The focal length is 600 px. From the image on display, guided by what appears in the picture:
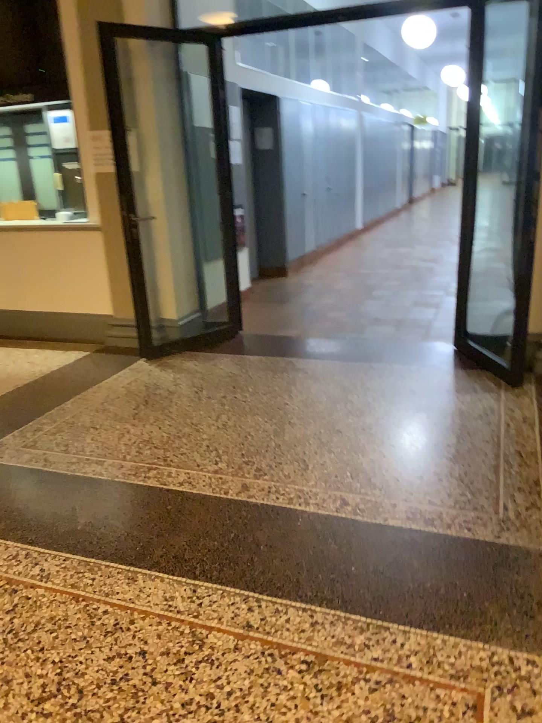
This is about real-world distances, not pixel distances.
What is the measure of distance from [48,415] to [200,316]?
5.50 feet

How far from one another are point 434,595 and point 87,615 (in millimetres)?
1137

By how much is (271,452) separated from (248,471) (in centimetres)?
22

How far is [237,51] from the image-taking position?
187 inches

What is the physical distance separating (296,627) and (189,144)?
4.00 m

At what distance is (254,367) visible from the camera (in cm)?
422

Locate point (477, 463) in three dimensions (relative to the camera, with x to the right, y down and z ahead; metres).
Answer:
(0.97, 0.51, 2.82)

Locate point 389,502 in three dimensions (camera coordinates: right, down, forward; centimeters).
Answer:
(51, 63, 254)

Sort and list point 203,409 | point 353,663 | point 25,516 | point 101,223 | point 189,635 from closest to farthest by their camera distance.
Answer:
point 353,663, point 189,635, point 25,516, point 203,409, point 101,223

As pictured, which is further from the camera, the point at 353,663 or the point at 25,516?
the point at 25,516

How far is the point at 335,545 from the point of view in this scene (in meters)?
2.26

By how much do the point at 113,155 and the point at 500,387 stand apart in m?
3.32

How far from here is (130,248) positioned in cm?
462

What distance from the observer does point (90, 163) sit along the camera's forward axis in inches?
184

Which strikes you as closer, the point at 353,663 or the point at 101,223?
the point at 353,663

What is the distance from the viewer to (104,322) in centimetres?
491

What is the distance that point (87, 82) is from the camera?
451 centimetres

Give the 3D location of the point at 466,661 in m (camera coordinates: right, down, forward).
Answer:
(0.56, 0.88, 1.71)

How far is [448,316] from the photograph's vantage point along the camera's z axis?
4.73 m

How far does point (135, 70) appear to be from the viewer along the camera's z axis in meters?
4.32

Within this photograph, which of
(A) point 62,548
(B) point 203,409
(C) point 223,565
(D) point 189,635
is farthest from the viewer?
(B) point 203,409

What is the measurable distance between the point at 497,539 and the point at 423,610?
1.64 ft

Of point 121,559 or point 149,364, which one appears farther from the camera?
point 149,364
